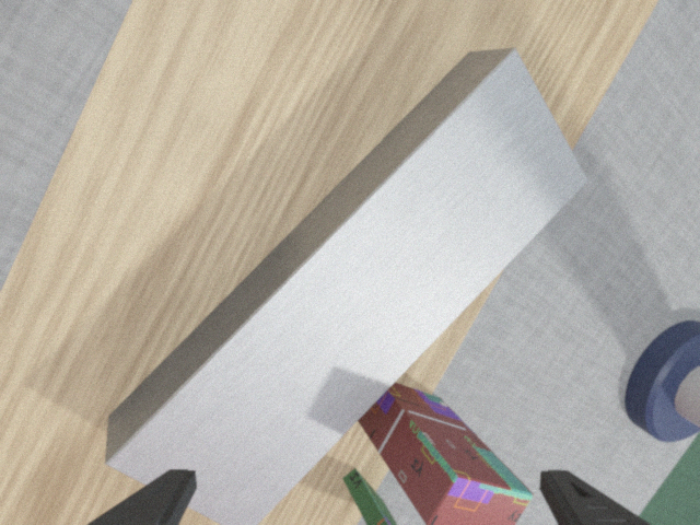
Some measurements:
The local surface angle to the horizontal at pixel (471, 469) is 90 deg.
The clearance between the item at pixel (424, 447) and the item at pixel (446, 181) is 0.6 inches.
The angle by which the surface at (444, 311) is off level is 0 deg.
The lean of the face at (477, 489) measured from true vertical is 90 deg.
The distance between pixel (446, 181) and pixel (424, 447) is 4.6 inches.
